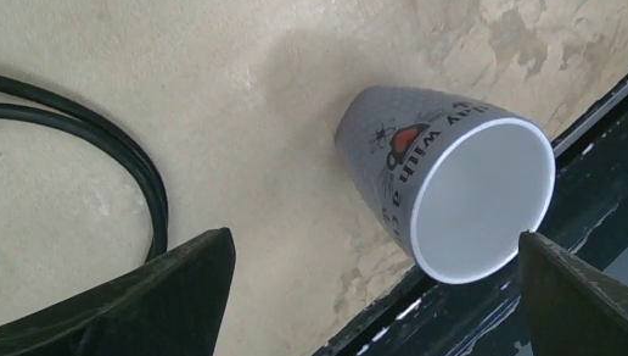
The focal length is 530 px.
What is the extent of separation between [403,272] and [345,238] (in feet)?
0.167

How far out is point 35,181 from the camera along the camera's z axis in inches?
8.54

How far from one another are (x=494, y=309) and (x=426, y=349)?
0.056m

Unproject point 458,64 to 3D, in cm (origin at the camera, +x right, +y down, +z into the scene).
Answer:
(7.6, -6.0, 26.6)

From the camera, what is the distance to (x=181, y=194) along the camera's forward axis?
241mm

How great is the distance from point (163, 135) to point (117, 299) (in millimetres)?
136

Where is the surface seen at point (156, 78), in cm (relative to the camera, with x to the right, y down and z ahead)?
(-6.1, -3.9, 21.8)

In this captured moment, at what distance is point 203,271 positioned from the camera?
133mm

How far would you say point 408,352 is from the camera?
33.5cm

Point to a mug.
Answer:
[439,177]

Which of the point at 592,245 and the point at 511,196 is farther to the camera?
the point at 592,245

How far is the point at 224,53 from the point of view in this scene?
22.3 cm

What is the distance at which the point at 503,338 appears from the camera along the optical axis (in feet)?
1.194

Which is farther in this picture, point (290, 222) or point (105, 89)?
point (290, 222)

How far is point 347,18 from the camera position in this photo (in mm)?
235

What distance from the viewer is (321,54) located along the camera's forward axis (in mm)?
238

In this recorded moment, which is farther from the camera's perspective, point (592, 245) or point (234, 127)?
point (592, 245)

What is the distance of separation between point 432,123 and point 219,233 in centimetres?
8.5
